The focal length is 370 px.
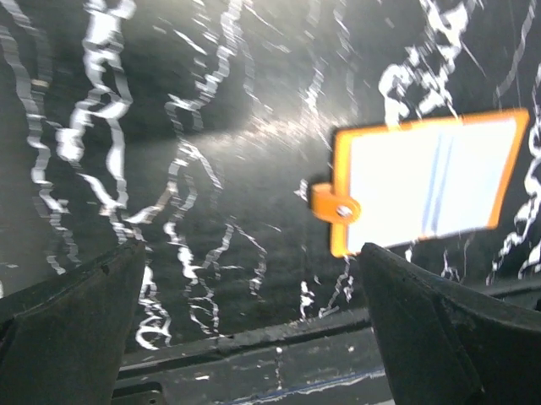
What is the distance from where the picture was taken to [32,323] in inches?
2.90

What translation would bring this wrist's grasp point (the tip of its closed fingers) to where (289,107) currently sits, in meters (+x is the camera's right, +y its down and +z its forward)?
(0.021, -0.083, 0.097)

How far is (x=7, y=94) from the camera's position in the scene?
201mm

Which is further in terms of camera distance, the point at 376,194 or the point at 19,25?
the point at 376,194

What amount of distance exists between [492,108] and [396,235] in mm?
122

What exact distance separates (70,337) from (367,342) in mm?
342

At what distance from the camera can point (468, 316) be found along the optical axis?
77 mm

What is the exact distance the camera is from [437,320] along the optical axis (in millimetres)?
88

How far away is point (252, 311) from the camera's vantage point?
0.316 m

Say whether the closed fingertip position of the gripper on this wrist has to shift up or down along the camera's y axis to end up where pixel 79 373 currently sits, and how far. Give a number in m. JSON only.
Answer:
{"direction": "down", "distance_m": 0.026}

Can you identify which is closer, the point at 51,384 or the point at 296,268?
the point at 51,384

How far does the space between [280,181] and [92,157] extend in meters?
0.127

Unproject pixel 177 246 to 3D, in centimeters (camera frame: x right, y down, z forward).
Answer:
(-7.0, 3.3, 27.0)

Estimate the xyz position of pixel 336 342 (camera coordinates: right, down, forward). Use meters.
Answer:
(0.066, 0.139, 0.364)

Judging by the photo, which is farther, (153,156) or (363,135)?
(363,135)

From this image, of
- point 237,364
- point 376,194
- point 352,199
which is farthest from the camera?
point 237,364

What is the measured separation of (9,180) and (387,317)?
23.1 cm

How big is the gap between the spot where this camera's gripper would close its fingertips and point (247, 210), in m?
0.123

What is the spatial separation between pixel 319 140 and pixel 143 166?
4.84 inches

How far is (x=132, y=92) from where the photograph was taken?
217 millimetres

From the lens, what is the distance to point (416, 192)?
0.292m

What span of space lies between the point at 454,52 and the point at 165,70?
19.7cm

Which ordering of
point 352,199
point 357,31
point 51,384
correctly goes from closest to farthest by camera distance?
point 51,384, point 357,31, point 352,199

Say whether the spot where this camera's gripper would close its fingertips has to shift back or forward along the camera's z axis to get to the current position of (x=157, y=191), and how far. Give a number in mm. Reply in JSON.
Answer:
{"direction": "forward", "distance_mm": 99}

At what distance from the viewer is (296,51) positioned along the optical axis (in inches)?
9.09

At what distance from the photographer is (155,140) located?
233 millimetres

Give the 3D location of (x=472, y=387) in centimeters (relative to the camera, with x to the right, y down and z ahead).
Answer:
(4.1, 3.7, 7.4)
